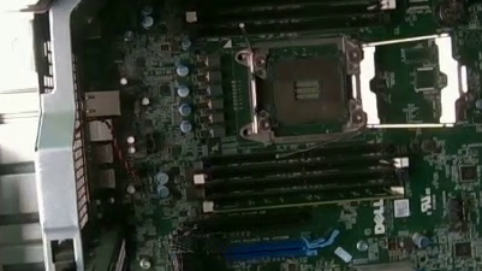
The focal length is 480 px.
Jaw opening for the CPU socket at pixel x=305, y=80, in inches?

3.3 inches

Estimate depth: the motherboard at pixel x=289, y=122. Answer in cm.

35.2 centimetres

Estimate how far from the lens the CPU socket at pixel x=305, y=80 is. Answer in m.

0.352 metres

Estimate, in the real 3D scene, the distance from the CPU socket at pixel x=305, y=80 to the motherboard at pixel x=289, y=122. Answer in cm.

3.4 centimetres

